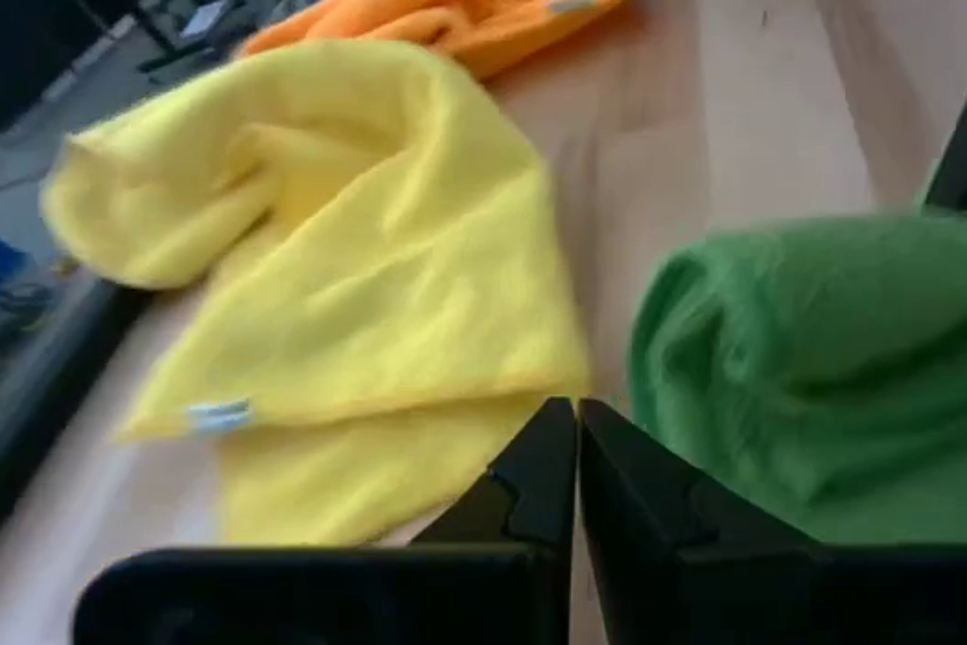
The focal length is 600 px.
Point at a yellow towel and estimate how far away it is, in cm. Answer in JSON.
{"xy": [332, 172], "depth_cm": 25.2}
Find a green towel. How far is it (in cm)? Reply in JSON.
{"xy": [879, 397], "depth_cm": 11.1}
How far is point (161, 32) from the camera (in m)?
3.870
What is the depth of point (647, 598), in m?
0.064
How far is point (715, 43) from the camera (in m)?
0.239
